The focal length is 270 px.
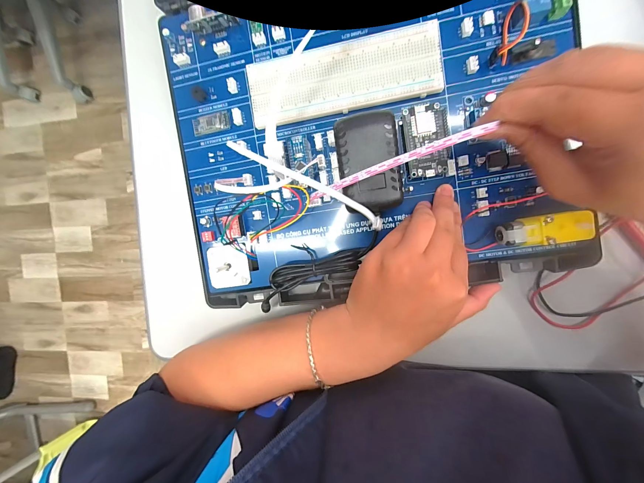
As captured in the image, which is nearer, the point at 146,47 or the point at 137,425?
the point at 137,425

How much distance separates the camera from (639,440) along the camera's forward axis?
14.4 centimetres

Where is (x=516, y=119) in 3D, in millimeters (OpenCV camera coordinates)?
(109, -68, 152)

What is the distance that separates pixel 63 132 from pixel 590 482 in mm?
1442

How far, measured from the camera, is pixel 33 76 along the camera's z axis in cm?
93.9

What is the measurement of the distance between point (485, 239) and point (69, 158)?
4.465 feet

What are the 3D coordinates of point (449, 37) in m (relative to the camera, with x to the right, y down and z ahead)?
(0.107, -0.171, 0.226)

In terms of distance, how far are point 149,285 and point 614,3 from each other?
23.11 inches

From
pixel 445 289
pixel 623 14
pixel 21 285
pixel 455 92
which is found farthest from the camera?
pixel 21 285

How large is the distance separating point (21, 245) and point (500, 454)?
1.583 metres

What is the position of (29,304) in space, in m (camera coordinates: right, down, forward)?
(-1.202, 0.260, 1.110)

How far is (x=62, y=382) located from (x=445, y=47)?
5.444ft

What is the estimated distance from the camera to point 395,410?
0.639ft

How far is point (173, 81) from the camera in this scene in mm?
259

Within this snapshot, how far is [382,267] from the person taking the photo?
19.2cm

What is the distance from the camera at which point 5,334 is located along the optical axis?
3.831ft

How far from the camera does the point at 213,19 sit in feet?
0.761

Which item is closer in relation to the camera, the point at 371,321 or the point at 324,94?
the point at 371,321

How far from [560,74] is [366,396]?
0.235m

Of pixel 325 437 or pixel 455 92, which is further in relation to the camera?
pixel 455 92

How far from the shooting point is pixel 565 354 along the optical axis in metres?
0.263

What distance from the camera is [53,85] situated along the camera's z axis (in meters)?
0.974

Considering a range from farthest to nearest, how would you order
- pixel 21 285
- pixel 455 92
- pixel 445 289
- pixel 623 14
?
pixel 21 285 > pixel 623 14 > pixel 455 92 > pixel 445 289
